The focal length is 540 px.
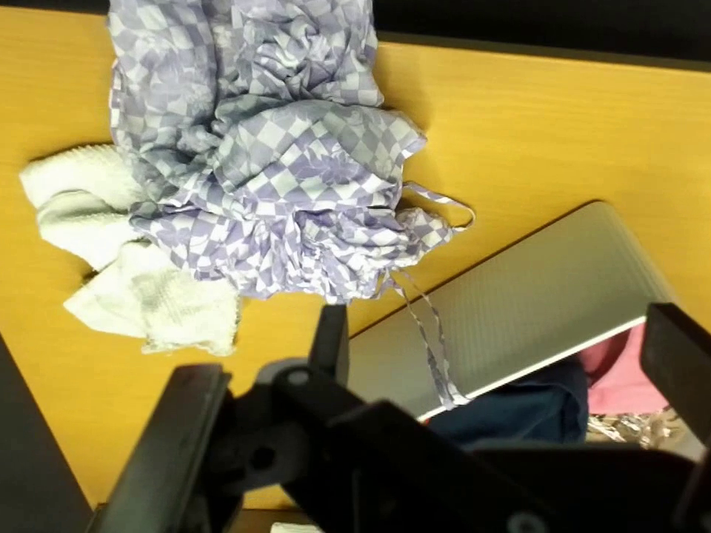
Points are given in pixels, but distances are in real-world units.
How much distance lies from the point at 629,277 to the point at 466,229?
160 mm

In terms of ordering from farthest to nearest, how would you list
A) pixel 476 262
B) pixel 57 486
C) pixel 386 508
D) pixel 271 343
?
pixel 57 486 > pixel 271 343 > pixel 476 262 > pixel 386 508

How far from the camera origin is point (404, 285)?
21.59 inches

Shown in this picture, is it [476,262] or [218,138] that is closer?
[218,138]

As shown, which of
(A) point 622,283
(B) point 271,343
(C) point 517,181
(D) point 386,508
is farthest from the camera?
(B) point 271,343

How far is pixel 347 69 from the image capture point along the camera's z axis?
37.4cm

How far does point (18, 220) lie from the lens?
22.05 inches

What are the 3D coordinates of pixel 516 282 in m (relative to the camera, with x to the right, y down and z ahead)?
(0.140, 0.014, 0.460)

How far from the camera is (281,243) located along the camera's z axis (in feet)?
1.350

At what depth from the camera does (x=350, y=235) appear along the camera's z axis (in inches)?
15.71

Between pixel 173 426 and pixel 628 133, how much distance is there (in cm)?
42.9

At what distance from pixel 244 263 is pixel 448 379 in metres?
0.187

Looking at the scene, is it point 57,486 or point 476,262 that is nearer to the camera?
point 476,262

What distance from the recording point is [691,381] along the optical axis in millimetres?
128

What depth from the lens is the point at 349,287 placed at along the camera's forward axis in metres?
0.433

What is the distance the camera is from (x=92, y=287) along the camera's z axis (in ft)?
1.803

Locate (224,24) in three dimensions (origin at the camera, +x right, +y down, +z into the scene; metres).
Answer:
(-0.094, -0.175, 0.404)

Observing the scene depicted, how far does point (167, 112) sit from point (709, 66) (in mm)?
410

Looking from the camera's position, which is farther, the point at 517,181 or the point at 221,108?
the point at 517,181

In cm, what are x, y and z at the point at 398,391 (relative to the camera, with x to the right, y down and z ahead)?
(3.8, 11.0, 47.3)

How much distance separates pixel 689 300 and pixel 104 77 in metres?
0.567

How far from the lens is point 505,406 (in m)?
0.454

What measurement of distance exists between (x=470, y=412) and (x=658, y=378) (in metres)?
0.333
